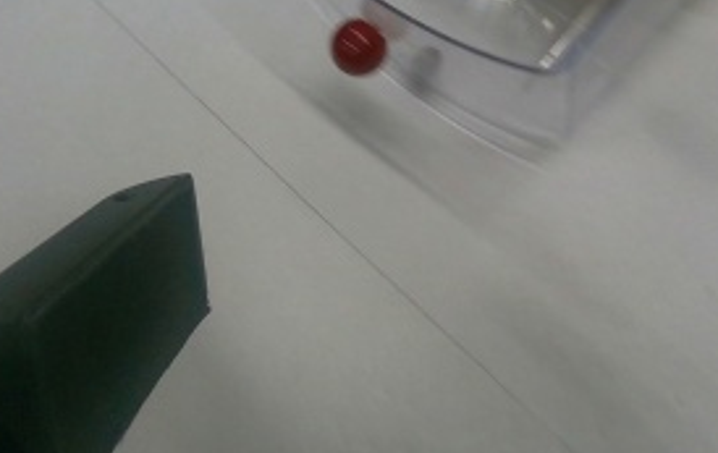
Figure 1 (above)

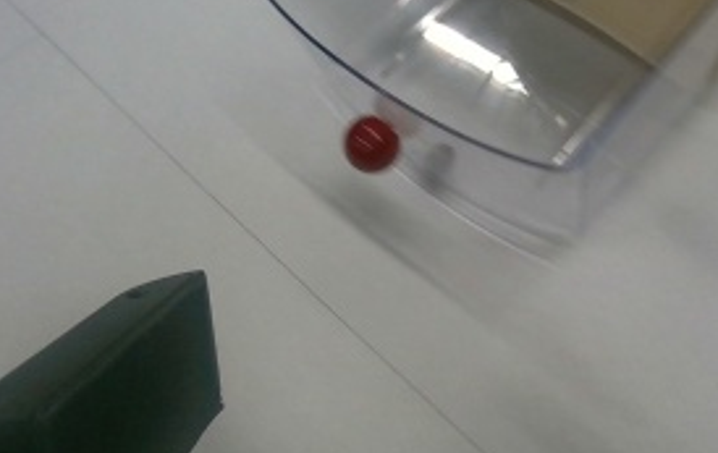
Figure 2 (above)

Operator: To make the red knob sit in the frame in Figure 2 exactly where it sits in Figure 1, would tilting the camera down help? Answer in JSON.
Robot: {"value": "yes"}
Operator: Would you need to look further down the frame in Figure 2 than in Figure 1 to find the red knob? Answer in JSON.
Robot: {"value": "yes"}
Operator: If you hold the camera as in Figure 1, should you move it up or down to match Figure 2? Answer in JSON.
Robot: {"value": "up"}
